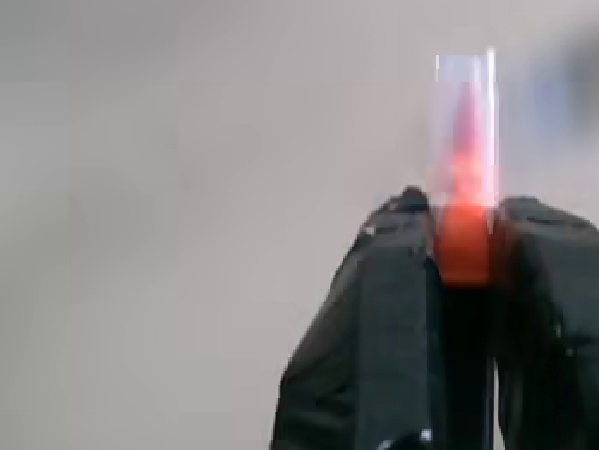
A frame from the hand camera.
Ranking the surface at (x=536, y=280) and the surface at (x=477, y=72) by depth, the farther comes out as the surface at (x=477, y=72).
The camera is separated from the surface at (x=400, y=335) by 63 millimetres.
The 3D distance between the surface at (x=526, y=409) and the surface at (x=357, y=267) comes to 23 millimetres.
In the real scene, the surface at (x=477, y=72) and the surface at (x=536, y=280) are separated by 40 millimetres, point to point.
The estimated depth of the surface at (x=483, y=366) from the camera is 87 millimetres.
